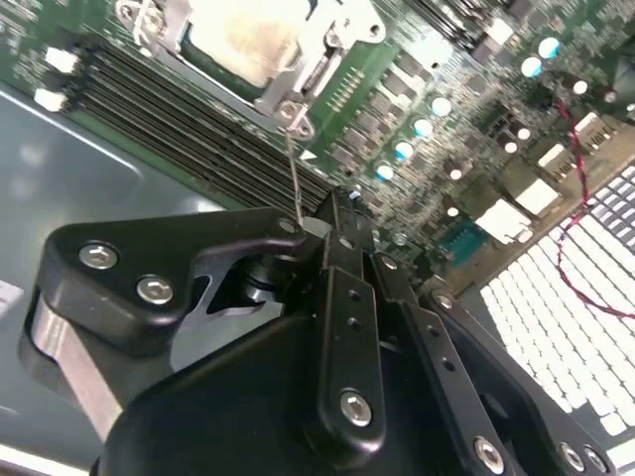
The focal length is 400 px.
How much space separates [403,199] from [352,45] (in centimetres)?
8.4

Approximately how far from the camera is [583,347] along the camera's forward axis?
0.476 feet

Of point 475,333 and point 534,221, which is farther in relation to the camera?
point 534,221

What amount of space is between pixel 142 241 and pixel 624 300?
161 millimetres

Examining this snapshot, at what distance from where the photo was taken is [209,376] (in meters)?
0.064

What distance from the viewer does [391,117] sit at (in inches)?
7.57

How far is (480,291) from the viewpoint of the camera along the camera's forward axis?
0.670ft

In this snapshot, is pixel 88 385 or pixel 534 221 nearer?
pixel 88 385

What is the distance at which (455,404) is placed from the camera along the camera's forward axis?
0.072m

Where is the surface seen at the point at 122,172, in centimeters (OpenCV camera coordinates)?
(-9.9, -3.3, 20.2)

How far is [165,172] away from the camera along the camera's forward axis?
0.698ft

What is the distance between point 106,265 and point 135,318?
12mm

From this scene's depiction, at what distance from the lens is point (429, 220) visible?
0.225 metres

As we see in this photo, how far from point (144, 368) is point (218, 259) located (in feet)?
0.098

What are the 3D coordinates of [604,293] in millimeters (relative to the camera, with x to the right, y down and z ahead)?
(110, 22, 149)

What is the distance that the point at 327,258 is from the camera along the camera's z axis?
0.106 m

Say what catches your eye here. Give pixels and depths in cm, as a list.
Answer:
- cpu cover (327, 45): 17.3 cm
- thin locking lever (295, 174): 20.8 cm

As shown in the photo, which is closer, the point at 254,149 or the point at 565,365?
the point at 565,365
